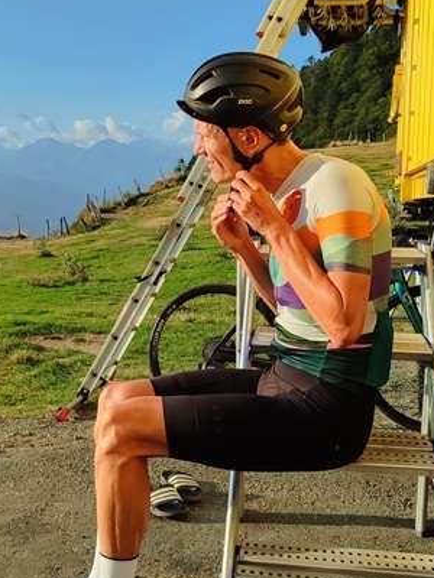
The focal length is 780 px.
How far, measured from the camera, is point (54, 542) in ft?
12.7

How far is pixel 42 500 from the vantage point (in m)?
4.37

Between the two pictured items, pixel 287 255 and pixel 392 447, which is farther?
pixel 392 447

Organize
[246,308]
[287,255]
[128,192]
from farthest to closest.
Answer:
[128,192], [246,308], [287,255]

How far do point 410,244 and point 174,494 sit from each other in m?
3.07

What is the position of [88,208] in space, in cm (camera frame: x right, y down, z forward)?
(-431, -270, 2596)

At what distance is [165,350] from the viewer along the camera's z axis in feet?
28.3

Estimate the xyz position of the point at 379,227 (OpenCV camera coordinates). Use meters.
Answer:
(0.54, -0.21, 2.62)

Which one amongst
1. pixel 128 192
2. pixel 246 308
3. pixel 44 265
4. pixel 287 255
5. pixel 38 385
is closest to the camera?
pixel 287 255

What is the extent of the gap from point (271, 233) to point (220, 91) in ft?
1.98

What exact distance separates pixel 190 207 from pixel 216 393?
10.1 feet

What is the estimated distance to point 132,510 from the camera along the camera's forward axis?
2650 millimetres

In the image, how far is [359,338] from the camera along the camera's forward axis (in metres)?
2.60

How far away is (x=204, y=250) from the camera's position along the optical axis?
1631 cm

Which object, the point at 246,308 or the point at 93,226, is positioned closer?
the point at 246,308

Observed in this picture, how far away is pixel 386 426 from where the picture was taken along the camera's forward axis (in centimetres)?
571

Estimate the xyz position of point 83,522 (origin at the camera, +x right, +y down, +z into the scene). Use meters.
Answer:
(-0.71, 1.24, 4.10)

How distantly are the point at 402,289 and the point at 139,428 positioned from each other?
3.70 m

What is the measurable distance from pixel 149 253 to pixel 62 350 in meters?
7.99

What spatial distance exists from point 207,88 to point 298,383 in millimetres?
1100

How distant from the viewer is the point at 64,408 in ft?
20.0

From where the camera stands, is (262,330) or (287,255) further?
(262,330)

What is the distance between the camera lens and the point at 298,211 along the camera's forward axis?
2.64 metres
